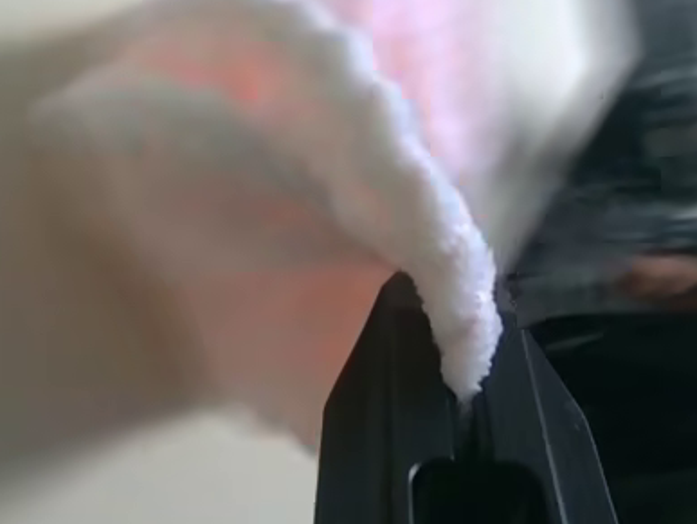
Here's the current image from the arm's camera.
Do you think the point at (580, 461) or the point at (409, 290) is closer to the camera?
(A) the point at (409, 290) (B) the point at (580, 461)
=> B
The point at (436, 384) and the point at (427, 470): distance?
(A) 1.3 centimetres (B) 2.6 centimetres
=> A
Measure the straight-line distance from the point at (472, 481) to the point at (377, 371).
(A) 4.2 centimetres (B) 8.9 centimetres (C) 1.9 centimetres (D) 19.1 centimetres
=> C
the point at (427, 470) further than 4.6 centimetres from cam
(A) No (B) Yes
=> B
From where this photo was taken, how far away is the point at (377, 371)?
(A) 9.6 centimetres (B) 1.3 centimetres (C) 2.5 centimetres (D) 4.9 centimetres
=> A
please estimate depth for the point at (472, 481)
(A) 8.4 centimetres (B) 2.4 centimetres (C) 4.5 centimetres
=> A
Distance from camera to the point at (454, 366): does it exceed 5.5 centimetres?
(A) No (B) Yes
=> B
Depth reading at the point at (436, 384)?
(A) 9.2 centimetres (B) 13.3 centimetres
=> A
